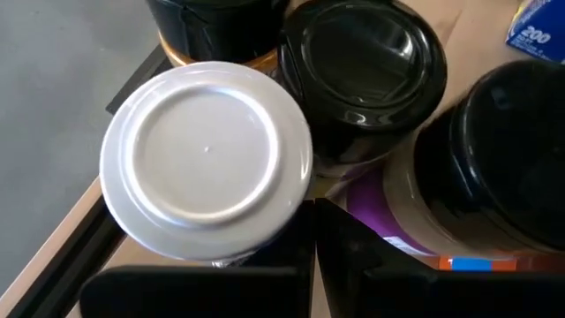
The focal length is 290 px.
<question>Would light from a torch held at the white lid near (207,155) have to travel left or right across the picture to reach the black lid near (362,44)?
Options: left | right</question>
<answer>right</answer>
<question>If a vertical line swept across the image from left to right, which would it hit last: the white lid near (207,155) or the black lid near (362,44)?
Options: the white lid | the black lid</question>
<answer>the black lid</answer>
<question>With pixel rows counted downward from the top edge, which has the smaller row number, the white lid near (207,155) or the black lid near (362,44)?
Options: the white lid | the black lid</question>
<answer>the black lid</answer>
